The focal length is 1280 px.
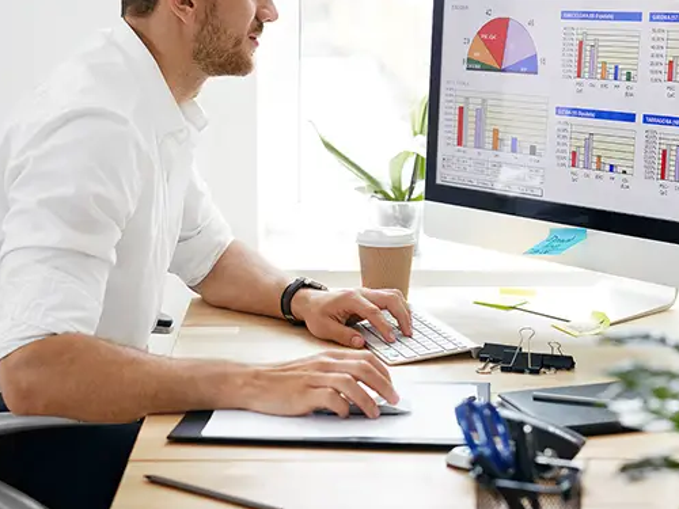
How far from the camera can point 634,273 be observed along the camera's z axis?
71.2 inches

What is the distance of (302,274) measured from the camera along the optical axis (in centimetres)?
241

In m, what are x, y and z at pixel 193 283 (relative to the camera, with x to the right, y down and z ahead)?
(-0.24, 0.05, 2.08)

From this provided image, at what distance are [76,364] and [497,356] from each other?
555 mm

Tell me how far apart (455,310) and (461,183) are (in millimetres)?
202

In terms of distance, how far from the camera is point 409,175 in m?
2.51

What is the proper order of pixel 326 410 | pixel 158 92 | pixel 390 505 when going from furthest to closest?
pixel 158 92 > pixel 326 410 > pixel 390 505

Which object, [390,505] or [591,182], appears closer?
[390,505]

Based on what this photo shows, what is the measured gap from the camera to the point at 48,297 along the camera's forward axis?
4.86ft

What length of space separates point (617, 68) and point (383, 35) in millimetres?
868

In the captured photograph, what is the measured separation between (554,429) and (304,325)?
81 cm

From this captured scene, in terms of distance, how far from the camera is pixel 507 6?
1937 mm

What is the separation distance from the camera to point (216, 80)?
7.81 feet

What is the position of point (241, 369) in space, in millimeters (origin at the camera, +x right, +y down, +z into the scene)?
(-114, 133, 1487)

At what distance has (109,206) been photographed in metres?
1.57

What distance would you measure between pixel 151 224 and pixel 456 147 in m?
0.57

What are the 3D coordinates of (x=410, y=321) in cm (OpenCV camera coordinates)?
(10, 9, 183)

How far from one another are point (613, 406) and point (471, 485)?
0.44 meters

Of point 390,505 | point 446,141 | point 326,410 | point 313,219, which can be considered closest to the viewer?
point 390,505

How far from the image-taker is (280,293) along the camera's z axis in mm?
1943

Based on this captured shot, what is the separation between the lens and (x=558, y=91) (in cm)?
188

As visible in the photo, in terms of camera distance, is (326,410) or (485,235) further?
(485,235)

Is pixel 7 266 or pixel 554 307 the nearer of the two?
pixel 7 266
